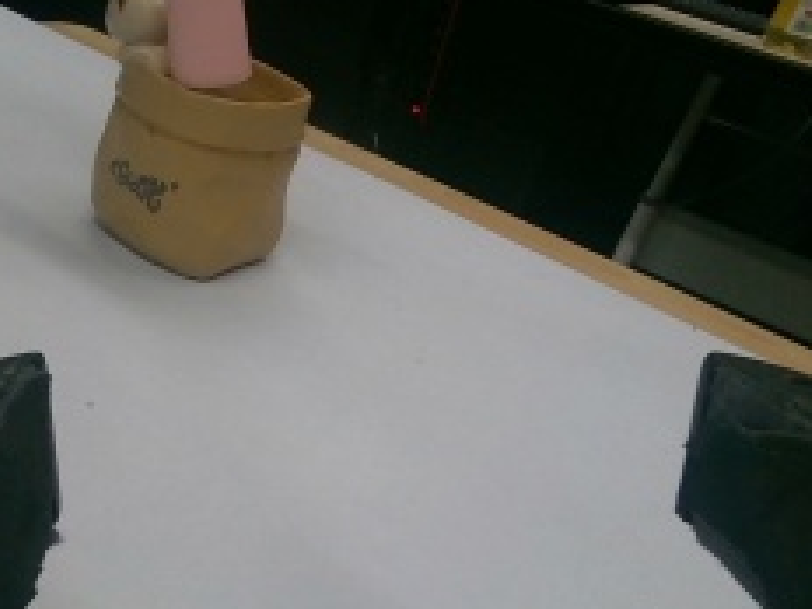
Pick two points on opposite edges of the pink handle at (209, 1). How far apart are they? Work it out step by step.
True size: about 2.7 cm
Edge pixels: (169, 4), (243, 0)
Size in the image = sqrt((243 - 169)^2 + (4 - 0)^2) = 74 px
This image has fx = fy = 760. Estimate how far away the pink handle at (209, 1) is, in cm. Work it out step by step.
Distance = focal length * true size / size in the image = 760 * 2.7 / 74 = 27.7 cm
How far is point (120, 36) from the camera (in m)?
0.291
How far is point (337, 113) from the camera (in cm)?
176.3
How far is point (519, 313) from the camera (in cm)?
36.0
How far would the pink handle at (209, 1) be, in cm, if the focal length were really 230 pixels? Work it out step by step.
Distance = focal length * true size / size in the image = 230 * 2.7 / 74 = 8.4 cm
